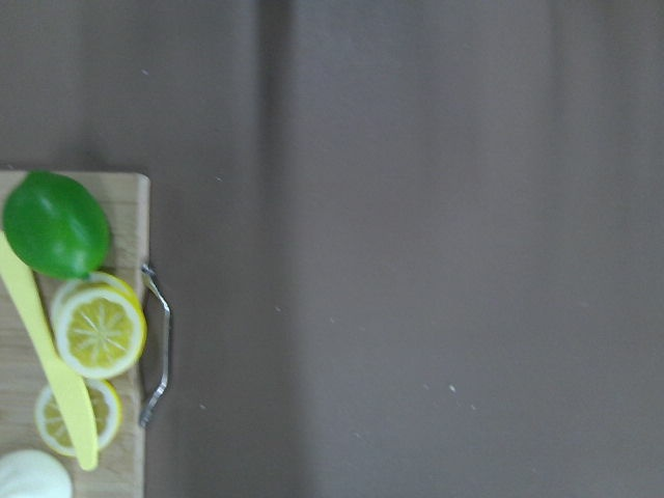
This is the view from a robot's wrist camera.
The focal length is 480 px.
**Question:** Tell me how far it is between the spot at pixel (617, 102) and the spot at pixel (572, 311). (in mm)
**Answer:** About 147 millimetres

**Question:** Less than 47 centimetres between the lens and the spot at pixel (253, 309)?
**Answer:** Yep

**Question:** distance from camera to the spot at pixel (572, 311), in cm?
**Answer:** About 33.3 centimetres

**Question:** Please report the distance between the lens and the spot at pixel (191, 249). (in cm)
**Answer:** About 33.8 centimetres

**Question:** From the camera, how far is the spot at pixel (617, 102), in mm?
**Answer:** About 327 millimetres

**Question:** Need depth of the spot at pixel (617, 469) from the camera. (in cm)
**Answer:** About 33.6 centimetres

